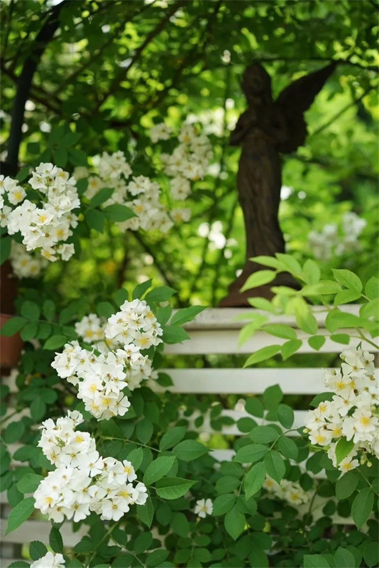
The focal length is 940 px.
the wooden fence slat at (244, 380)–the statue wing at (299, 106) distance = 1.5 feet
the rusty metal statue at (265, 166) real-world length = 1.2 feet
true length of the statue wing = 0.5 feet
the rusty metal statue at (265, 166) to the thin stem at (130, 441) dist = 1.6 feet
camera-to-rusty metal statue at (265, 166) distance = 4.8 feet
